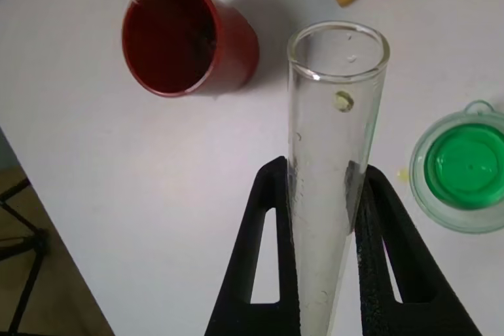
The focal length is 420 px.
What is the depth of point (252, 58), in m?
0.356
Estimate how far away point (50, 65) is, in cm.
44.8
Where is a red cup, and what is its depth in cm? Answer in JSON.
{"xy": [188, 38], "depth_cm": 37.0}
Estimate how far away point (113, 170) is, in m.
0.446
